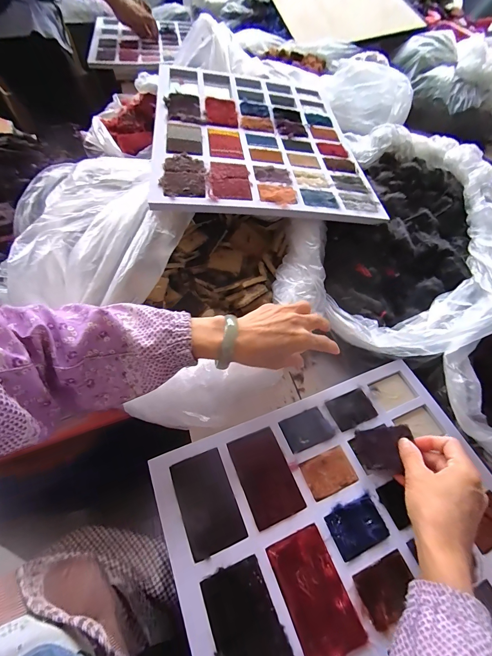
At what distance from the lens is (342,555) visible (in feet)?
0.937

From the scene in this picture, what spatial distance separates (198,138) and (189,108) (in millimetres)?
103

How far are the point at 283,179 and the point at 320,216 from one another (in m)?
0.085

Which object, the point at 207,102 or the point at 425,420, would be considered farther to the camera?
the point at 207,102

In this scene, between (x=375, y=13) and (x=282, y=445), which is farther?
(x=375, y=13)

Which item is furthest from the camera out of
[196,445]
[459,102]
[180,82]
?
[459,102]

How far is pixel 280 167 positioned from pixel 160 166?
0.185 m

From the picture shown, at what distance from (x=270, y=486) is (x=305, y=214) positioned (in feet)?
1.151

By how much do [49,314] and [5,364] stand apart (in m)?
0.060

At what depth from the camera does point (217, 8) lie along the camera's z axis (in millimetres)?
1111

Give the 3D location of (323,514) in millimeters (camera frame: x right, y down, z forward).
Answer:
(78, 188, 301)

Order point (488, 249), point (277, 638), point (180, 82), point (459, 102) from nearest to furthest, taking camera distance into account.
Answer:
point (277, 638) → point (488, 249) → point (180, 82) → point (459, 102)

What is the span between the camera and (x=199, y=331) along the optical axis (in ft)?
0.957

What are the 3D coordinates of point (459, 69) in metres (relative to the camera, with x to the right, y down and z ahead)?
(0.591, -0.717, 0.829)

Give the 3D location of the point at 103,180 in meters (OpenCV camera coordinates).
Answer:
(-0.233, -0.242, 0.490)

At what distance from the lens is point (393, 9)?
45.83 inches

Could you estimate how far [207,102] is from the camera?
55.3 centimetres

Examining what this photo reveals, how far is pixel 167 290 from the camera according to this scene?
43.8 centimetres

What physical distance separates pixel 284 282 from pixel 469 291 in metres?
0.242

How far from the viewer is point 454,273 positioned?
43.4 cm

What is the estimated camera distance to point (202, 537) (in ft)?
0.939

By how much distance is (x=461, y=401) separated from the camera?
334 mm

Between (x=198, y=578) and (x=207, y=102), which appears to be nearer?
(x=198, y=578)
